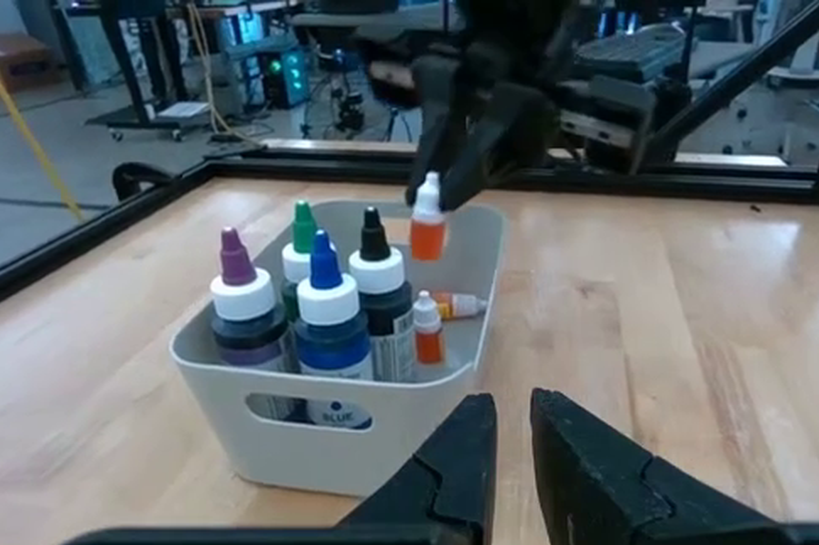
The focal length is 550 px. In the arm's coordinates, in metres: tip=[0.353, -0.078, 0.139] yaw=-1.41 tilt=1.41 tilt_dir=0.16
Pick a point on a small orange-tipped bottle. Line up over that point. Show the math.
Small orange-tipped bottle: at (428, 220)
Going straight down, the gripper lands: below the image
Gap right in the image: about -0.026 m
Gap up in the image: about 0.192 m
Image right, in the arm's axes = (cos(yaw), sin(yaw)) = (cos(-1.41), sin(-1.41)) = (0.160, -0.987)
Image up, in the arm's axes = (-sin(yaw), cos(yaw)) = (0.987, 0.160)
Move = gap right * image right + gap up * image up = -0.026 * (0.160, -0.987) + 0.192 * (0.987, 0.160) = (0.185, 0.056) m
Target = tip + move = (0.353, -0.078) + (0.185, 0.056) = (0.538, -0.022) m
Length of the move = sqrt(0.185^2 + 0.056^2) = 0.193 m
Lined up before moving (within 0.02 m)? 0.193 >= 0.02, so no
